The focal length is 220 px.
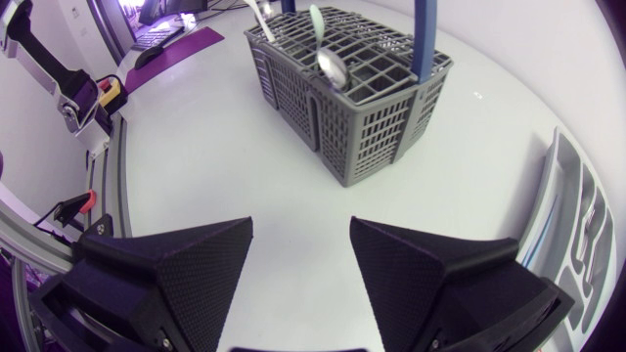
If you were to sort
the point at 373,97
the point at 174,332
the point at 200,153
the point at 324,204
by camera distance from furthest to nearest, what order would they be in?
the point at 200,153
the point at 324,204
the point at 373,97
the point at 174,332

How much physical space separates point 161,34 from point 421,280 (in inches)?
43.74

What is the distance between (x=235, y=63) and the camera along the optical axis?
438 mm

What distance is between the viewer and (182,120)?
0.344 metres

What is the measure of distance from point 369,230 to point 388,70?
0.135 meters

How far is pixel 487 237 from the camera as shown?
0.181 metres

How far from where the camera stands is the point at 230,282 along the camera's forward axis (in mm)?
85

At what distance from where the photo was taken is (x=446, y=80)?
0.344m

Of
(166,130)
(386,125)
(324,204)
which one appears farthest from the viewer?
(166,130)

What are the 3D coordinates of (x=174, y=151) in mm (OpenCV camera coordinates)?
(-201, -21, 304)

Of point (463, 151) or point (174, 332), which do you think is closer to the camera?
point (174, 332)

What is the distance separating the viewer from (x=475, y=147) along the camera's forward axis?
0.829 ft

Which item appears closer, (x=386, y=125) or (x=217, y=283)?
(x=217, y=283)

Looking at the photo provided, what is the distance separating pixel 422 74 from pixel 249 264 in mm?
233

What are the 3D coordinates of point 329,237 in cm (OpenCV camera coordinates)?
(2.5, 7.2, 21.2)

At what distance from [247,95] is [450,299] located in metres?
0.377

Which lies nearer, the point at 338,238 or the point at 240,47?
the point at 338,238

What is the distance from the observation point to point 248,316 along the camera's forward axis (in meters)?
0.172

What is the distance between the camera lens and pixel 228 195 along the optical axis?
251 mm

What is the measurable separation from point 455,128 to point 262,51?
0.947 ft

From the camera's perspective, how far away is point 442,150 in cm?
25.6

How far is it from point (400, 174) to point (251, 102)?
0.819 ft

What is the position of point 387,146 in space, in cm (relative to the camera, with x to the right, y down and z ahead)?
(8.3, -1.9, 21.0)
